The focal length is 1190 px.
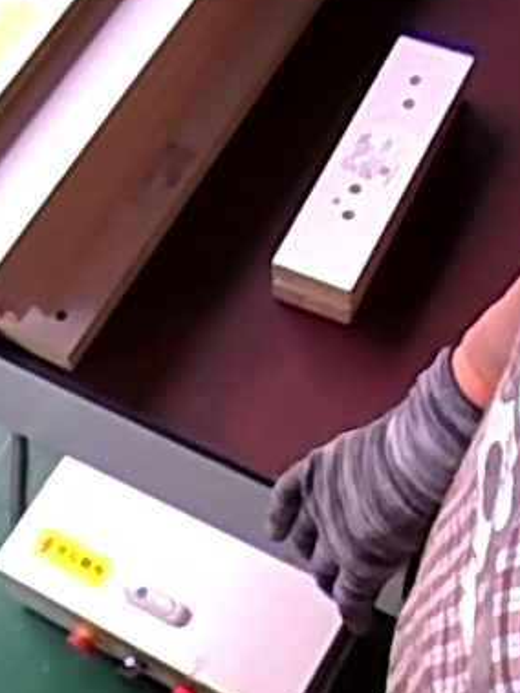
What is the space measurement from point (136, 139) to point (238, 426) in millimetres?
201

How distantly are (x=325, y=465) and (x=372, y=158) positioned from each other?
21.8 centimetres

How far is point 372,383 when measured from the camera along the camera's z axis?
746 mm

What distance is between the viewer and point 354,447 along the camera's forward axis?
2.197 feet

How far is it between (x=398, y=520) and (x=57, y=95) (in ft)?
1.106

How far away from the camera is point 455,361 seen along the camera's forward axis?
2.039 feet

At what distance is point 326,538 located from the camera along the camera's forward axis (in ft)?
2.206

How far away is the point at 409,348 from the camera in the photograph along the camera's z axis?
779 mm

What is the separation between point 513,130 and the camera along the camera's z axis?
0.846m

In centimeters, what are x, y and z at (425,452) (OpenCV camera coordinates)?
(8.7, 5.6, 62.8)

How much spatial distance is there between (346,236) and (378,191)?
0.042m

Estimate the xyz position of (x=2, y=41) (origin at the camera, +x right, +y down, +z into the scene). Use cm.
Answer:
(-16.1, -19.0, 76.0)

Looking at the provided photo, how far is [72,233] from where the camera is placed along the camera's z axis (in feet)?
2.452

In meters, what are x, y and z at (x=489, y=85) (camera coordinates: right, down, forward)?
(0.154, -0.175, 0.835)

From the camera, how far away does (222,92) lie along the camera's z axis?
2.766ft

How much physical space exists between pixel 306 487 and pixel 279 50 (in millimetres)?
355

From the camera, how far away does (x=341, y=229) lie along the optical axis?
756 mm

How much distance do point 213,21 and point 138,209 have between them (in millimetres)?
137
